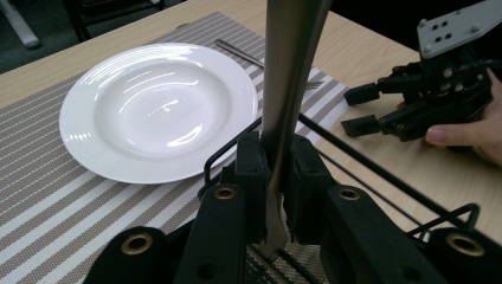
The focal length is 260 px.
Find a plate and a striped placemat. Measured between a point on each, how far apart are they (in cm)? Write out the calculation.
Plate: at (161, 103), depth ≈ 32.0 cm
Striped placemat: at (66, 208), depth ≈ 24.4 cm
Difference in the image plane ≈ 13.0 cm
Depth difference = 32.0 − 24.4 = 7.6 cm
Total distance = √(difference in the image plane² + depth difference²) = √(13.0² + 7.6²) = 15.1 cm
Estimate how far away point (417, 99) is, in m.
0.31
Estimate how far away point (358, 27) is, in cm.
47.3
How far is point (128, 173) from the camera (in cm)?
23.5
